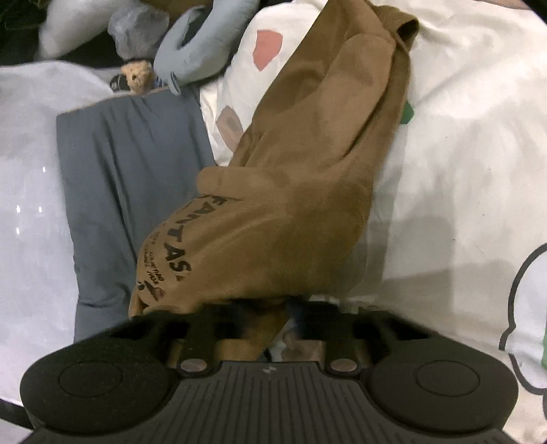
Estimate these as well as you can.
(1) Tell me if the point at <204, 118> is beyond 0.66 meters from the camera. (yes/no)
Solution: No
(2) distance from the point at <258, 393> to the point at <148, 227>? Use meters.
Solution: About 0.541 meters apart.
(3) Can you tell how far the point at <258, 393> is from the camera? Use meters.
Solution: Depth: 0.049 meters.
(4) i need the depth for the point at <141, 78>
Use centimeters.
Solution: About 50.9 centimeters from the camera.
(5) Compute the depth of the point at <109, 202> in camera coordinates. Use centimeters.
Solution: That's 48.6 centimeters.
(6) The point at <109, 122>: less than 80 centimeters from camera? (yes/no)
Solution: Yes
